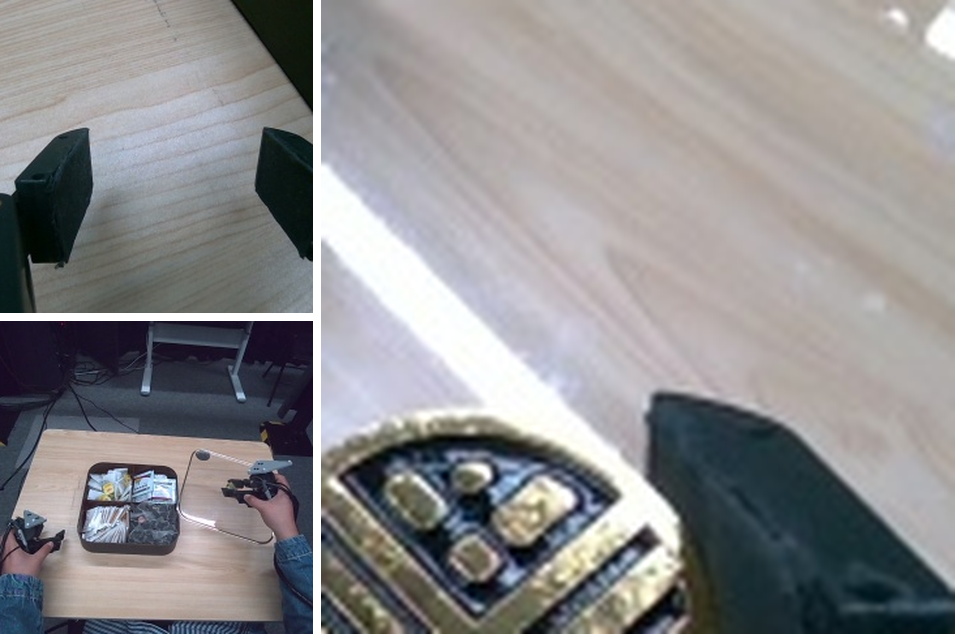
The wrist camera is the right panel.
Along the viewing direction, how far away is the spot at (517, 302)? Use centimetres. 26.0 centimetres
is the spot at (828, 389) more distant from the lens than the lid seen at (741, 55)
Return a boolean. false
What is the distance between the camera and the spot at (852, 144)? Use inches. 12.0 inches
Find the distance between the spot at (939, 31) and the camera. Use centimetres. 33.5 centimetres
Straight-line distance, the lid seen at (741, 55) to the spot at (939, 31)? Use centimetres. 5.0 centimetres
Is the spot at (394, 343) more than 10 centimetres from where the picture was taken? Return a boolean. true
